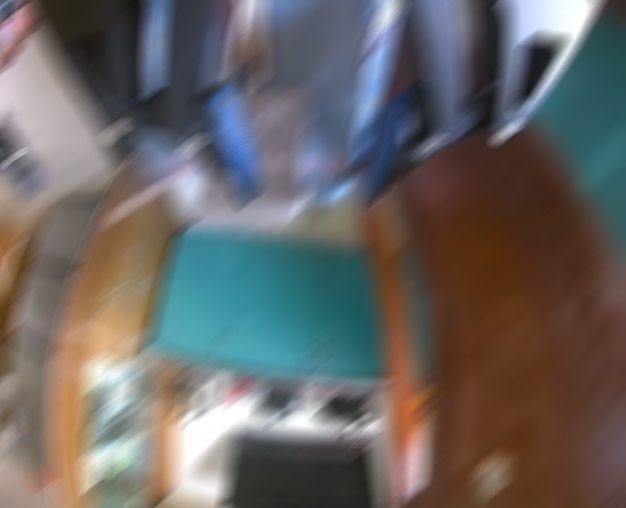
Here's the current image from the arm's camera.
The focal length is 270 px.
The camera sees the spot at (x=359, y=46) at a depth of 238mm.
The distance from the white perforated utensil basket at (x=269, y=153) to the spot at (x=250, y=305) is 1093mm.
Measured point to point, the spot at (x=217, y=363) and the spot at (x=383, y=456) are 1252mm apart.
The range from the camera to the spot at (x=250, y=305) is 1253mm.
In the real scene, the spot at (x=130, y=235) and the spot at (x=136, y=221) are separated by 73mm, point to point.
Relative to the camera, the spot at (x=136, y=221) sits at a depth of 969mm.
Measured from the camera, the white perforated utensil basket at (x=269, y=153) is 250mm away.
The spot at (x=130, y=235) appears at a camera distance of 935mm.
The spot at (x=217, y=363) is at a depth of 1110mm.
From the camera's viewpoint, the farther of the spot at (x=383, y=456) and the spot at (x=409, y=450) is the spot at (x=383, y=456).
